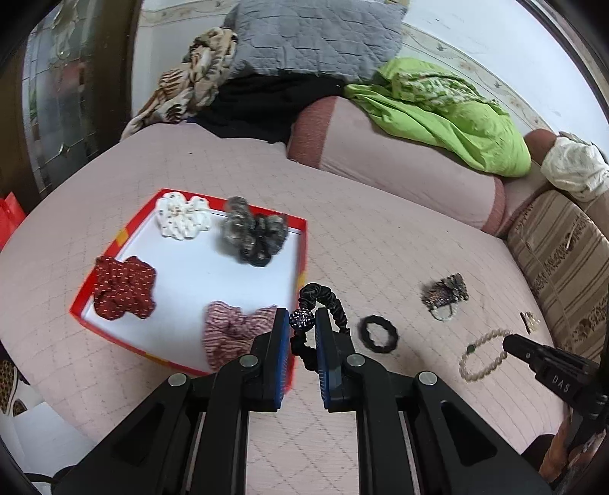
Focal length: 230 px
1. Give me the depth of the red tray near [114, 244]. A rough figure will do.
24 centimetres
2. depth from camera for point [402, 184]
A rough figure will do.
63 centimetres
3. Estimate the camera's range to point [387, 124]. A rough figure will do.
54 centimetres
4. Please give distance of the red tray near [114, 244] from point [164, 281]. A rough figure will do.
10 centimetres
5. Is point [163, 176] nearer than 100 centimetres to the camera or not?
yes
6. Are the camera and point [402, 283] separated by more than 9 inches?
yes
